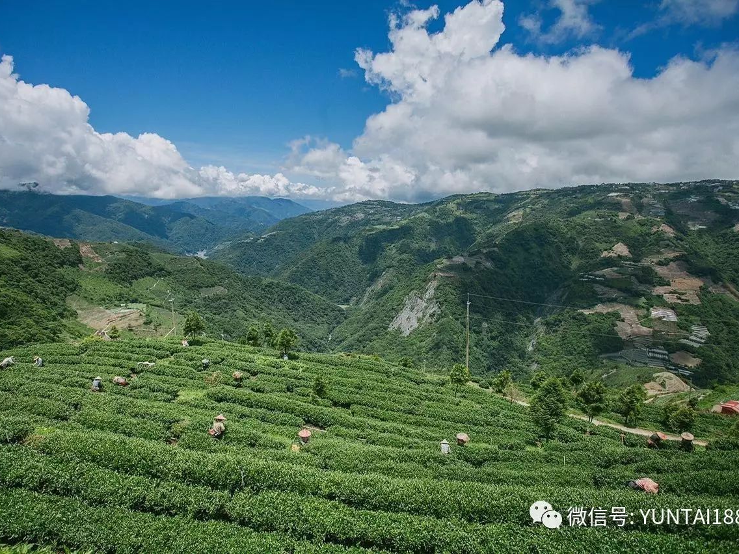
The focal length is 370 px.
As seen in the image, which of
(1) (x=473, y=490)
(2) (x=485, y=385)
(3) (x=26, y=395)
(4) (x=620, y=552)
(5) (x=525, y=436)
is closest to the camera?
(4) (x=620, y=552)

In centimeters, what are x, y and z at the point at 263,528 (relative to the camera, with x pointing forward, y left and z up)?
(1703, 492, -1164)

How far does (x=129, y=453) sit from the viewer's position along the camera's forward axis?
20.3 metres

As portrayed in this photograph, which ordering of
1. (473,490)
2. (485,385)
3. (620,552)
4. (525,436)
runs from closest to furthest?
1. (620,552)
2. (473,490)
3. (525,436)
4. (485,385)

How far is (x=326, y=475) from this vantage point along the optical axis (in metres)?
20.9

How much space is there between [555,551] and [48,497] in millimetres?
22313

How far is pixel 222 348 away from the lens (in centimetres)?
4830

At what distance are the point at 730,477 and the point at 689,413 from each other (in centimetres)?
1871

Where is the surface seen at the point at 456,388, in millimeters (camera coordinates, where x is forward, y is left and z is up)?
(47054, -10824, -14036)

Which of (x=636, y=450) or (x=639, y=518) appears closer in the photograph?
(x=639, y=518)

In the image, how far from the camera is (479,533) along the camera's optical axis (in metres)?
16.9

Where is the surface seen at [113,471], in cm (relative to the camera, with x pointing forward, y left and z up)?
(1907, 1339, -1019)

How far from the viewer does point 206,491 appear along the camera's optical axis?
60.2ft

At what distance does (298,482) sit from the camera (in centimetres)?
1994

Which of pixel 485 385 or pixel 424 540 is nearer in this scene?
pixel 424 540

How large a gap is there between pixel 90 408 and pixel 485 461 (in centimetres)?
2905

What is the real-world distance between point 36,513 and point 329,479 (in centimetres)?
1286

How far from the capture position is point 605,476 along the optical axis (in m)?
25.5

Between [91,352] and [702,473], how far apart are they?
55914 mm

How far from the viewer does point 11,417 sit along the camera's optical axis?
22.0 m

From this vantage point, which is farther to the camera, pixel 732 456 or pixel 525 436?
pixel 525 436

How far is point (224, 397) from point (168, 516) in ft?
53.9

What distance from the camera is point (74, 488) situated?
17.3 meters
